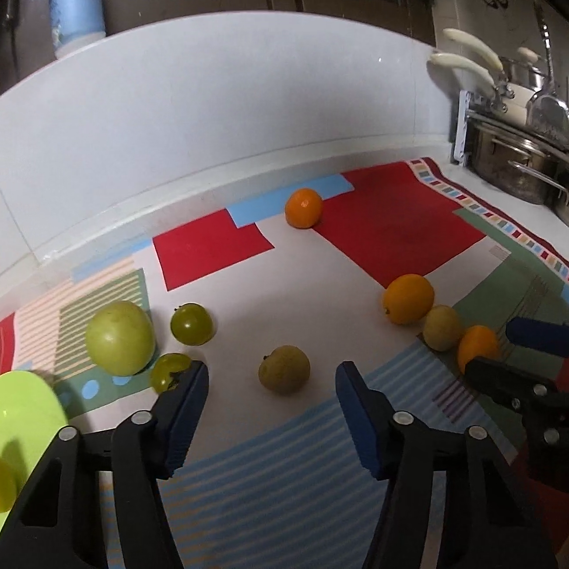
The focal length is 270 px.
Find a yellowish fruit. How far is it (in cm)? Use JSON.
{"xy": [283, 372], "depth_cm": 13.7}
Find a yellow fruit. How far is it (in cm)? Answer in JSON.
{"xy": [407, 299], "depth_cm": 15.5}
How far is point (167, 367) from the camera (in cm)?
14.0
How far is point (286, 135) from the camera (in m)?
0.29
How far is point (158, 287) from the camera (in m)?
0.23
